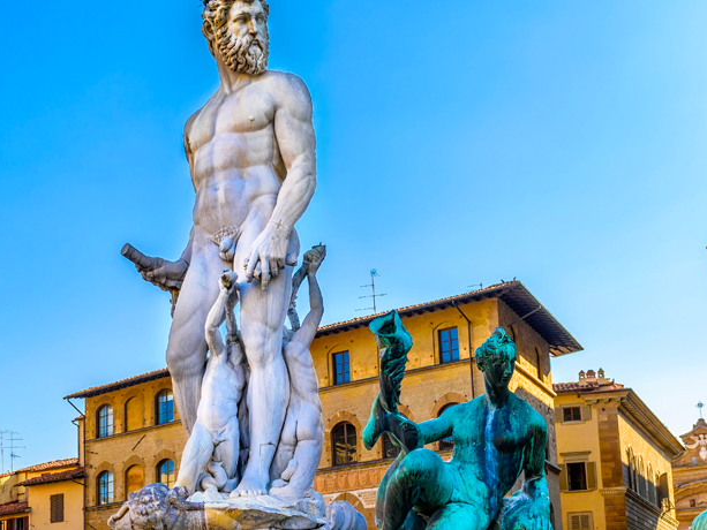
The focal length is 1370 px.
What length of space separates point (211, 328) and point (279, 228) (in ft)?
2.13

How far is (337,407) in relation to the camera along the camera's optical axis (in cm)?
4576

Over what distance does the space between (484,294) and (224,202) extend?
1439 inches

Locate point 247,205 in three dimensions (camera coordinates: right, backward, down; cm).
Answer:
(-58, -749, -33)

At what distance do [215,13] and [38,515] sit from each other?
48.6 m

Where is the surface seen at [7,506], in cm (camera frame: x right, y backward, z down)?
(-1409, -5503, 986)

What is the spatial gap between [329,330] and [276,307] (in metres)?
38.7

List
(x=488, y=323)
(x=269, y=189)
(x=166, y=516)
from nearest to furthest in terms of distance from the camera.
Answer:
(x=166, y=516)
(x=269, y=189)
(x=488, y=323)

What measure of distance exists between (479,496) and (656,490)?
65972mm

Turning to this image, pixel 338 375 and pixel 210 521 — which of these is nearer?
pixel 210 521

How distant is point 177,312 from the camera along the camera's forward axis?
7.35 metres

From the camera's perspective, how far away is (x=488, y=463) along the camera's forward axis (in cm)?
406

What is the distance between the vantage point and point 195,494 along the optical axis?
6.64 meters

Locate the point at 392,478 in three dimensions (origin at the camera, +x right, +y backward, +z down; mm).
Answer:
(109, -3880, 602)

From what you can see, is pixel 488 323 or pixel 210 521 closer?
pixel 210 521

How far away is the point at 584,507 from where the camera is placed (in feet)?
178

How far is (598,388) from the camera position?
56.0 m

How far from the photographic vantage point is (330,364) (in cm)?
4661

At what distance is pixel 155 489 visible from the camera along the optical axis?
6.43 metres

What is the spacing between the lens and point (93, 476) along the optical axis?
52.3m

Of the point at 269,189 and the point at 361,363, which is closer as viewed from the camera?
the point at 269,189

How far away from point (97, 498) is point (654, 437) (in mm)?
27719

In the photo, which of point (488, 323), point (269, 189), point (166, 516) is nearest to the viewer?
point (166, 516)
